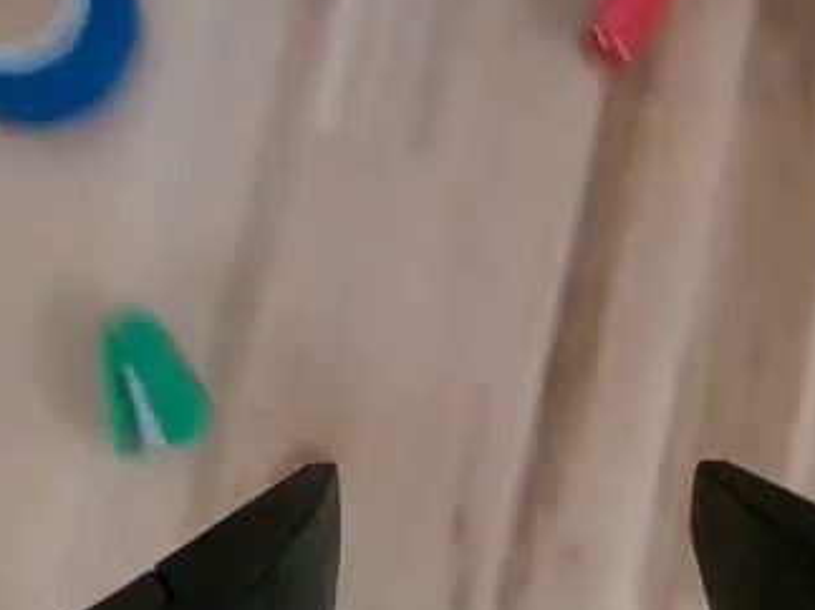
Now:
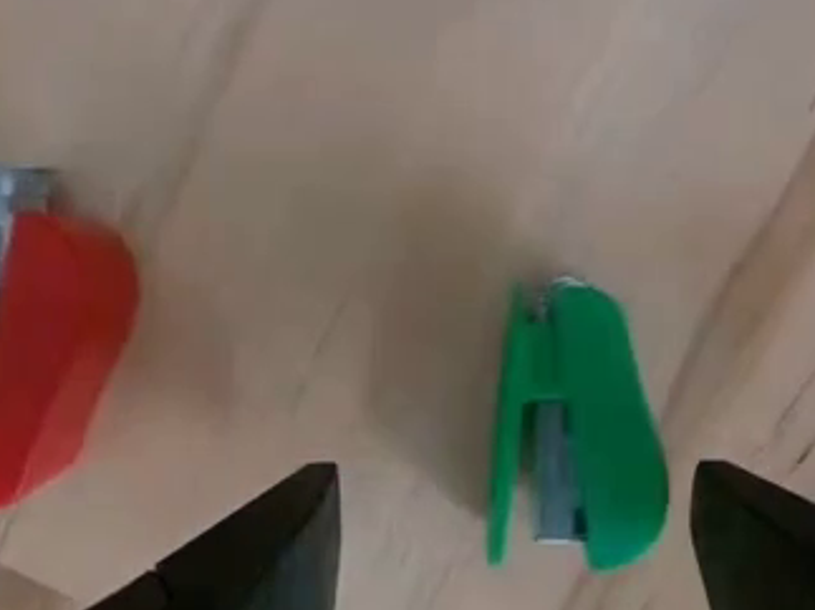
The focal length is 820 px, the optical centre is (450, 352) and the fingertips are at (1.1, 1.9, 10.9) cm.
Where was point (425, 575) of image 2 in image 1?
[81, 475]
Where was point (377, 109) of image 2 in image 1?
[18, 255]
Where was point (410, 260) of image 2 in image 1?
[52, 325]
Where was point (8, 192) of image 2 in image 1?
out of view
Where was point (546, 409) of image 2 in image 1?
[127, 370]
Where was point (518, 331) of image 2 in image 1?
[105, 340]
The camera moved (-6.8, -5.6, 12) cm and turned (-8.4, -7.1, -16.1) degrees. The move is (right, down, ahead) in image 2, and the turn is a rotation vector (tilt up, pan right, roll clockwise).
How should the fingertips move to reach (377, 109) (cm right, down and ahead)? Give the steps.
Match in image 1: (18, 255)
Lens distortion: small
Without the rotation = (18, 255) rotated by (8.4, 7.1, 16.1) degrees = (185, 38)
Disparity in x = 185 - 377 = -192 px
Pixels from centre = 185 - 450 = -265 px
Depth = (focal length · move right - pixels from centre · move ahead) / disparity = (820 · (-6.8) - (-265) · 12) / (-192) = (-5576 - (-3180)) / (-192) = -2396 / (-192) = 12.5 cm
Right of the camera = (x - centre x) · depth / focal length = (377 - 450) · 12.5 / 820 = -1.1 cm
Down from the camera = (y - centre y) · depth / focal length = (109 - 352) · 12.5 / 820 = -3.7 cm
Offset = (right, down, depth) - fingertips = (-1.1, -3.7, 12.5) - (1.1, 1.9, 10.9) = (-2.2, -5.6, 1.6) cm
Between the fingers? no
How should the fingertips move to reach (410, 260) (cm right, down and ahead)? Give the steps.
Match in image 1: (52, 325)
Lens distortion: small
Without the rotation = (52, 325) rotated by (8.4, 7.1, 16.1) degrees = (201, 115)
Disparity in x = 201 - 410 = -209 px
Pixels from centre = 201 - 450 = -249 px
Depth = (focal length · move right - pixels from centre · move ahead) / disparity = (820 · (-6.8) - (-249) · 12) / (-209) = (-5576 - (-2988)) / (-209) = -2588 / (-209) = 12.4 cm
Right of the camera = (x - centre x) · depth / focal length = (410 - 450) · 12.4 / 820 = -0.6 cm
Down from the camera = (y - centre y) · depth / focal length = (260 - 352) · 12.4 / 820 = -1.4 cm
Offset = (right, down, depth) - fingertips = (-0.6, -1.4, 12.4) - (1.1, 1.9, 10.9) = (-1.7, -3.3, 1.5) cm
Between the fingers? no
